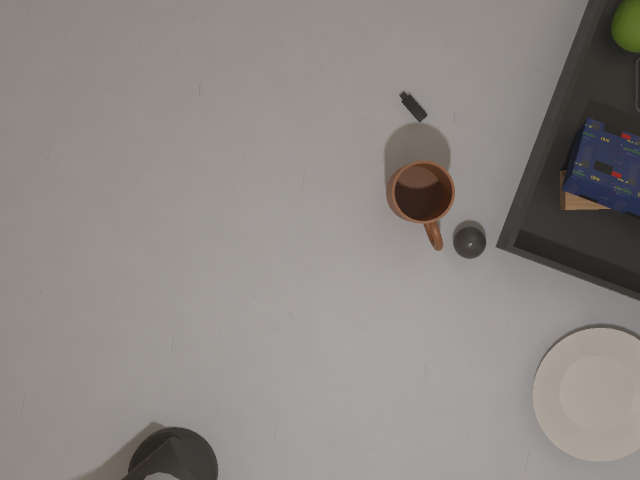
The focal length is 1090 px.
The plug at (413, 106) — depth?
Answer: 133 cm
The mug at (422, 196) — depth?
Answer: 133 cm
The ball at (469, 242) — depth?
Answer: 130 cm
